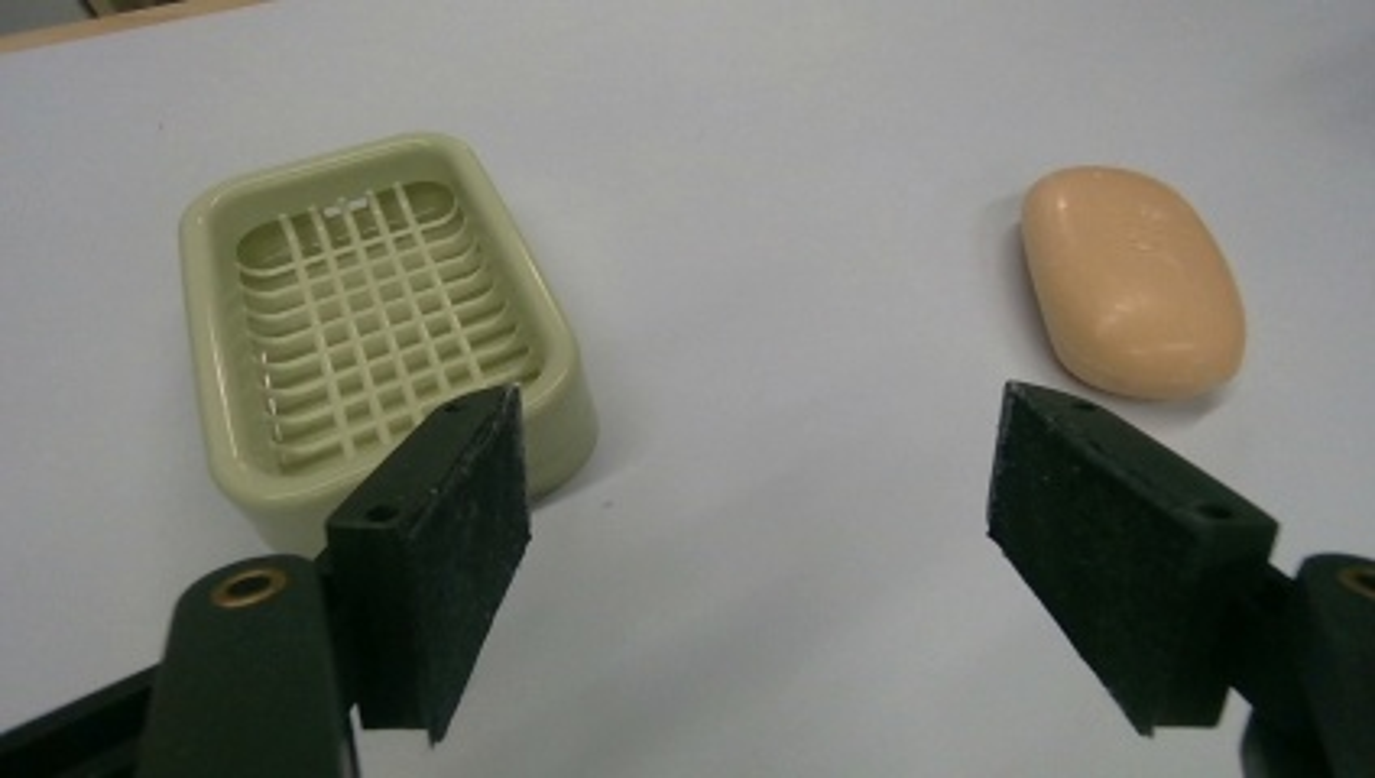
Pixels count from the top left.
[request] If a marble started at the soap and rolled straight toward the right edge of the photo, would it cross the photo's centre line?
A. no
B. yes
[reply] A
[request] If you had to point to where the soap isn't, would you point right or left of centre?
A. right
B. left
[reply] B
